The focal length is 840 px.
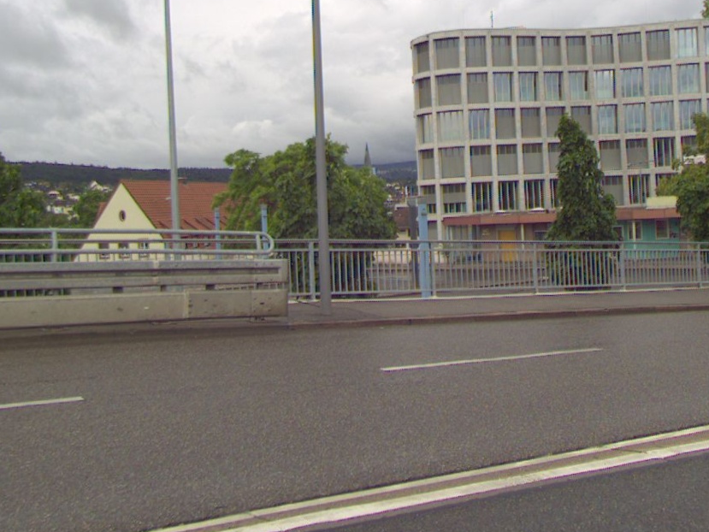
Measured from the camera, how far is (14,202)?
494 inches

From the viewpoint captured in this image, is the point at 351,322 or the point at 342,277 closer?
the point at 351,322

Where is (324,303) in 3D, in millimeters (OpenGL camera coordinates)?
(-439, -515, -12368)

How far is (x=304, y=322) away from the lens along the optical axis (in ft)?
37.8

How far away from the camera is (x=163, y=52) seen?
14.4 meters

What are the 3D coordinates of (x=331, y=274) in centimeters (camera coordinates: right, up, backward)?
(-41, -14, -1527)

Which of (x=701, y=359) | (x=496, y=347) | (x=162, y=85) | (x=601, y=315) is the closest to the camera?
(x=701, y=359)

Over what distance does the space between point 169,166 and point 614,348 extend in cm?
838

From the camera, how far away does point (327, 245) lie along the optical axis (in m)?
14.7

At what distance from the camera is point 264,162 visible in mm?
59129

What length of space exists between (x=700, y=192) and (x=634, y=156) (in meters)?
57.4

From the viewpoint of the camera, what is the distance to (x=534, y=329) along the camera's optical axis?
1114 cm

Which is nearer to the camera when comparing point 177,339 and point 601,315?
point 177,339

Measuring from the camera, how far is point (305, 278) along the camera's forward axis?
47.1ft

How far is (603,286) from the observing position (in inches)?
674

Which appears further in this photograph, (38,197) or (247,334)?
(38,197)

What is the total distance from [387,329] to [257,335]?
5.86 ft

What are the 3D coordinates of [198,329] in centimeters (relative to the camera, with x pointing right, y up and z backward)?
(-198, -77, -1086)

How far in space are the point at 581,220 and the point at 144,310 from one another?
35.8 feet

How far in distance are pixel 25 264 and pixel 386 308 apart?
5128 millimetres

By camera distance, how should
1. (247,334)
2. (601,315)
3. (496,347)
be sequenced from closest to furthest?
(496,347) < (247,334) < (601,315)

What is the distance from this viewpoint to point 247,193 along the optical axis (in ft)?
191

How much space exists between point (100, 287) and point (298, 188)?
547cm
